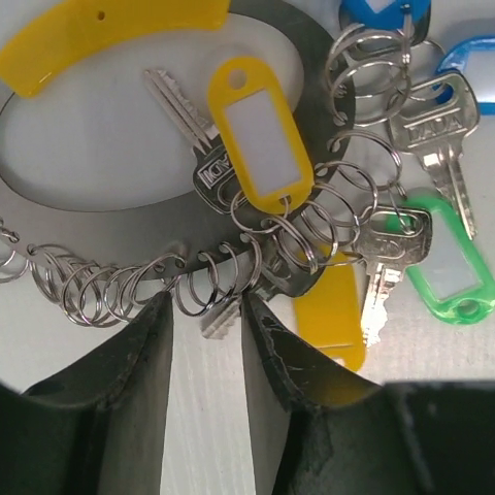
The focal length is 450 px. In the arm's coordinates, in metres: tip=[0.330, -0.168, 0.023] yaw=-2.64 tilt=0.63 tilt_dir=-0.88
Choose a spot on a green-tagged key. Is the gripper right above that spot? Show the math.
Green-tagged key: at (453, 278)
Where the gripper would land: (209, 293)
Offset right in the picture ≈ 0.081 m
Offset up in the picture ≈ 0.009 m
Picture right, in the arm's axes = (cos(yaw), sin(yaw)) = (cos(-2.64), sin(-2.64)) = (-0.877, -0.481)
Picture up, in the arm's axes = (-sin(yaw), cos(yaw)) = (0.481, -0.877)
Move = offset right * picture right + offset up * picture up = 0.081 * (-0.877, -0.481) + 0.009 * (0.481, -0.877) = (-0.067, -0.047) m
Goal = tip + move = (0.330, -0.168) + (-0.067, -0.047) = (0.263, -0.215) m
Length of the move = sqrt((-0.067)^2 + (-0.047)^2) = 0.082 m
Lined up (within 0.02 m)? 0.082 >= 0.02, so no
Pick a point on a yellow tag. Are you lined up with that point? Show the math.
Yellow tag: at (249, 107)
Where the gripper would land: (209, 293)
Offset right in the picture ≈ 0.014 m
Offset up in the picture ≈ 0.062 m
Picture right, in the arm's axes = (cos(yaw), sin(yaw)) = (cos(-2.64), sin(-2.64)) = (-0.877, -0.481)
Picture up, in the arm's axes = (-sin(yaw), cos(yaw)) = (0.481, -0.877)
Move = offset right * picture right + offset up * picture up = 0.014 * (-0.877, -0.481) + 0.062 * (0.481, -0.877) = (0.018, -0.061) m
Goal = tip + move = (0.330, -0.168) + (0.018, -0.061) = (0.348, -0.229) m
Length of the move = sqrt(0.018^2 + (-0.061)^2) = 0.064 m
Lined up (within 0.02 m)? 0.064 >= 0.02, so no
